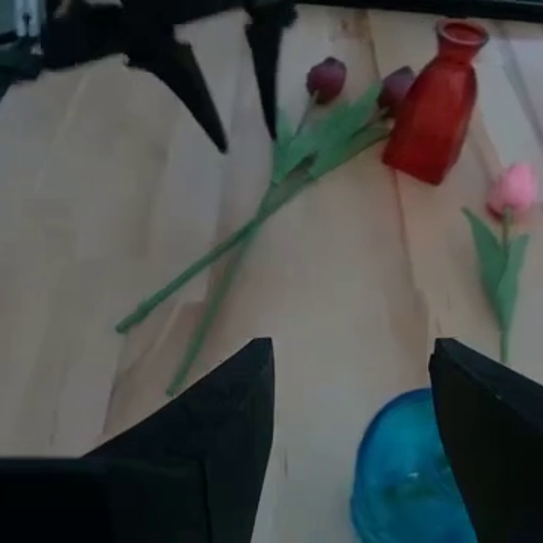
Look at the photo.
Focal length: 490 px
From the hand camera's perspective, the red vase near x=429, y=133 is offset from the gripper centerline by 2.5 cm up.
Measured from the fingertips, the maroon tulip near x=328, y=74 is 37.5 cm away.
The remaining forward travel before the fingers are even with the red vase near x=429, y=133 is 28.6 cm.
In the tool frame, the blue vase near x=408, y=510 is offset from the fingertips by 2.4 cm right, 8.6 cm down and 3.9 cm forward.
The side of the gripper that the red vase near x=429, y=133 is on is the right.
